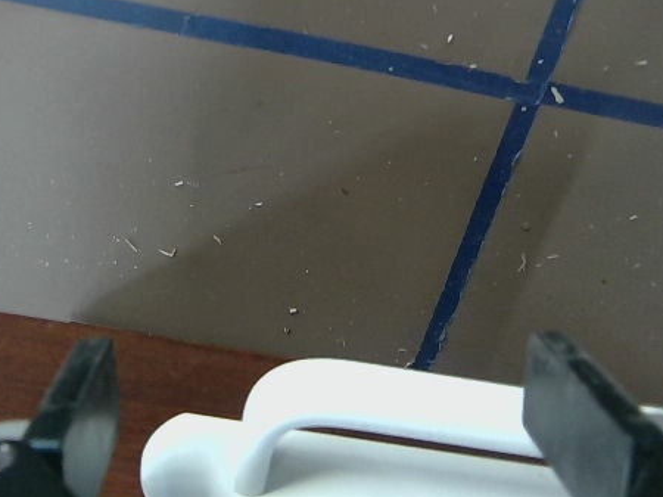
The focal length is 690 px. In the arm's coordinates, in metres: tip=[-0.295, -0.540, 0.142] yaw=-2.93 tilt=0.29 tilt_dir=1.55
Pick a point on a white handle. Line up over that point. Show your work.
White handle: pixel (335, 394)
Where the gripper would land: (329, 104)
Offset right in the picture ≈ 0.004 m
Offset up in the picture ≈ -0.025 m
Picture right, in the arm's axes = (cos(yaw), sin(yaw)) = (cos(-2.93), sin(-2.93)) = (-0.978, -0.210)
Picture up, in the arm's axes = (-sin(yaw), cos(yaw)) = (0.210, -0.978)
Move = offset right · picture right + offset up · picture up = 0.004 · (-0.978, -0.210) + (-0.025) · (0.210, -0.978) = (-0.009, 0.024) m
Target = tip + move = (-0.295, -0.540) + (-0.009, 0.024) = (-0.304, -0.516) m
Length of the move = √((-0.009)² + 0.024²) = 0.026 m
Already lined up (within 0.02 m)? 0.026 ≥ 0.02, so no
